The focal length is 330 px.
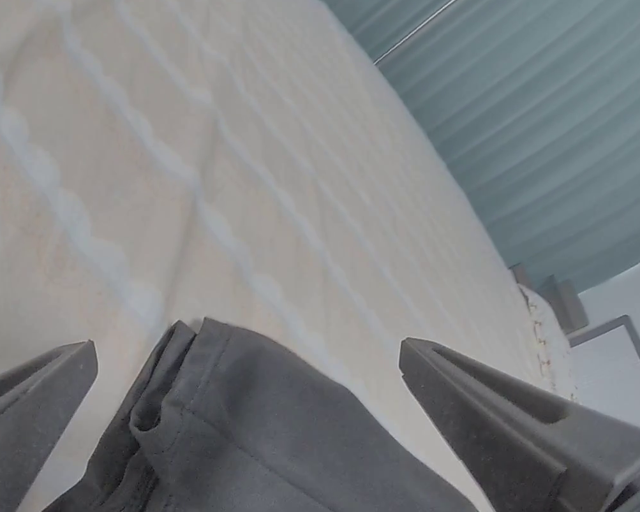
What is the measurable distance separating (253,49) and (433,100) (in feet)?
4.239

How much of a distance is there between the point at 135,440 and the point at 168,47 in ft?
0.926

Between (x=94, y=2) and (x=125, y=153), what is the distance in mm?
145

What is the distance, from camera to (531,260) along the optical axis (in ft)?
5.766

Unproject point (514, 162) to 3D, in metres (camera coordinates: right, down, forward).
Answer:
(0.946, -0.401, 1.475)

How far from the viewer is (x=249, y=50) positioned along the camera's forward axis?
1.125 feet

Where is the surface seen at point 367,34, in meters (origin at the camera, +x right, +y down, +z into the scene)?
(0.257, -0.969, 1.293)

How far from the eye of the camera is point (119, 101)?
168mm

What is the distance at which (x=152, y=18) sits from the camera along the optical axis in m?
0.218

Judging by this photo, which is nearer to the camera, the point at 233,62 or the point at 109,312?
the point at 109,312

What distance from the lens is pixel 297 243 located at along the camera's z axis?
0.266 meters

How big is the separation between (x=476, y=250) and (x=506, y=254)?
0.999 metres

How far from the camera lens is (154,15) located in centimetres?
22.2

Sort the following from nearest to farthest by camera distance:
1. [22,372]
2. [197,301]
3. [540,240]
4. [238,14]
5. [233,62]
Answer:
[22,372] → [197,301] → [233,62] → [238,14] → [540,240]

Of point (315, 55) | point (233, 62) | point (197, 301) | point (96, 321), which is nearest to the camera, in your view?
point (96, 321)

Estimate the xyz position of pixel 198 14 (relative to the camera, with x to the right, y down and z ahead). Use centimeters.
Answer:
(-12.5, -26.3, 28.4)

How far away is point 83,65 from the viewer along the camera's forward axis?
150mm

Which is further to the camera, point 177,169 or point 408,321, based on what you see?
point 408,321

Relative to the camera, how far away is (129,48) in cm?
18.7

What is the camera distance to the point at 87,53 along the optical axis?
0.506ft

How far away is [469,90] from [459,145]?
25.8cm

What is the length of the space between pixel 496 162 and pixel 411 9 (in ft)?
2.631
